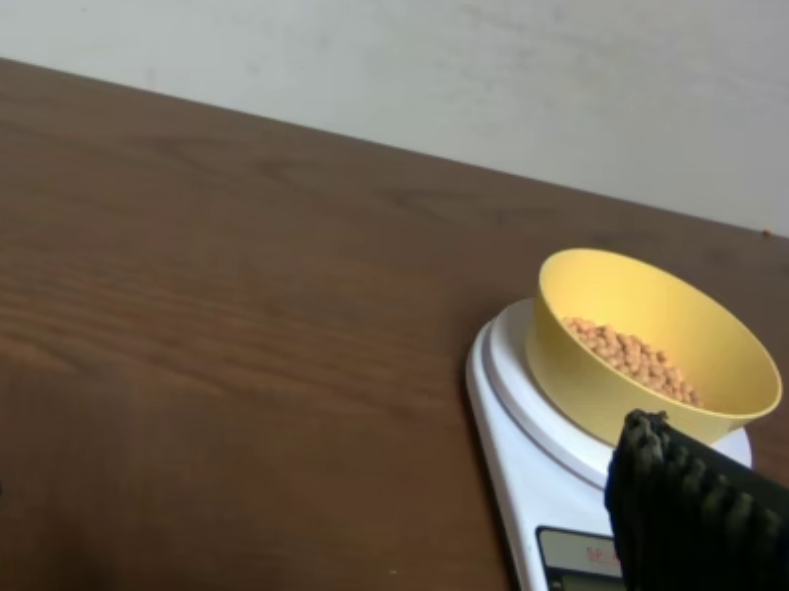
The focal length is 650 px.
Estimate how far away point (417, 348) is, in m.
0.387
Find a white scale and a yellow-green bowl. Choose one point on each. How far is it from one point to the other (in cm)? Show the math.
White scale: pixel (546, 459), depth ≈ 30.3 cm
Yellow-green bowl: pixel (599, 286), depth ≈ 37.0 cm
Difference in the image plane ≈ 9.4 cm
Depth difference = 37.0 − 30.3 = 6.7 cm
Straight-line distance = √(difference in the image plane² + depth difference²) = √(9.4² + 6.7²) = 11.5 cm
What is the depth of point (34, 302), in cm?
33.5
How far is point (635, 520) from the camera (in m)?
0.090
